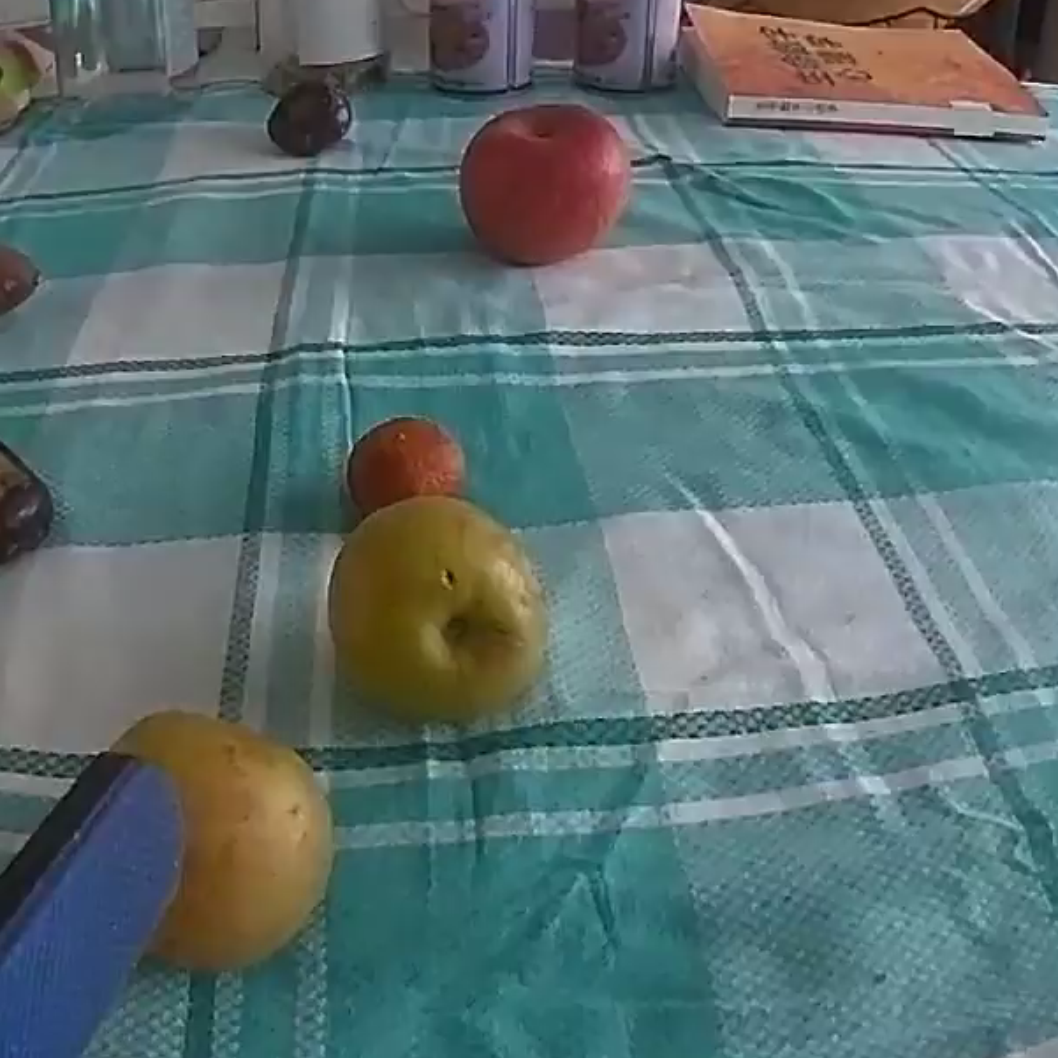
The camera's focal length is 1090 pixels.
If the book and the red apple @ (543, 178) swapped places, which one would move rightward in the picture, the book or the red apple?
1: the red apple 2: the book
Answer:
1
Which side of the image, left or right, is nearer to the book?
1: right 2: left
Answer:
1
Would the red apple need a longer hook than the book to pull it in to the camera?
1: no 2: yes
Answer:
1
